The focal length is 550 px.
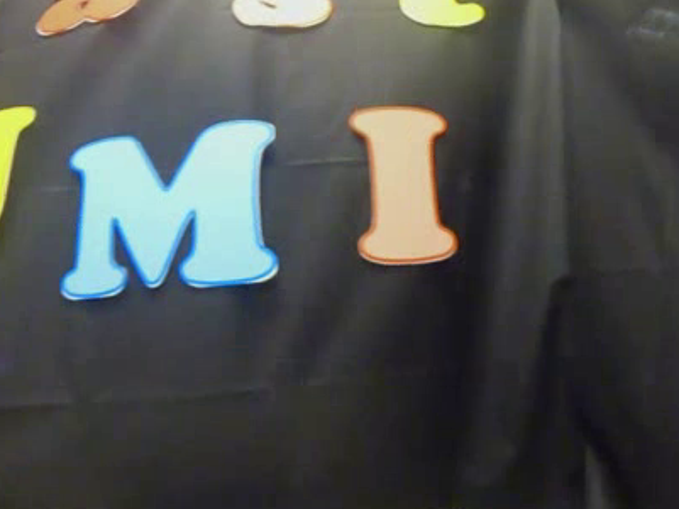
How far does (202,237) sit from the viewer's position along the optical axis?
0.66 meters

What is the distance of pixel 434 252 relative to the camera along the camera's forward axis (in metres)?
0.66

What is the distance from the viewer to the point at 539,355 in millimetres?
647

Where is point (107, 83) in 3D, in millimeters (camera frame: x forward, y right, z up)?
(723, -338, 298)

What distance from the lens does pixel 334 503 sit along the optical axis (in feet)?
1.99

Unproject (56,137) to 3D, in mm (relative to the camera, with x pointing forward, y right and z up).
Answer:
(707, -404, 210)

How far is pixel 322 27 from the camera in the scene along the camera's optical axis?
68.6 centimetres

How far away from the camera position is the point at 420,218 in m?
0.67

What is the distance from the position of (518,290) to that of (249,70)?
0.49 m

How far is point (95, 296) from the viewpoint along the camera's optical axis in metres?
0.65

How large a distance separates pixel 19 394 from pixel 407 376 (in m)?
0.52

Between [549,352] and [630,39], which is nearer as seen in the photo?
[630,39]

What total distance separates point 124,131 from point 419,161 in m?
0.39

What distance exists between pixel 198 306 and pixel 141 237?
12.4 cm

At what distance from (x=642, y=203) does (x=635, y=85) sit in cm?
16.3

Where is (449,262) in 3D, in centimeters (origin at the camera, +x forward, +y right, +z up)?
(67.2, 13.4, -1.0)

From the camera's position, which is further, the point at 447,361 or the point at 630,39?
the point at 447,361

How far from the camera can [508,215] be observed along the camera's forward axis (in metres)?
0.66

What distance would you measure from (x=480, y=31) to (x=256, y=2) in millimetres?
301

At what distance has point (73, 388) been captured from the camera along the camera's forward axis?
0.64 metres
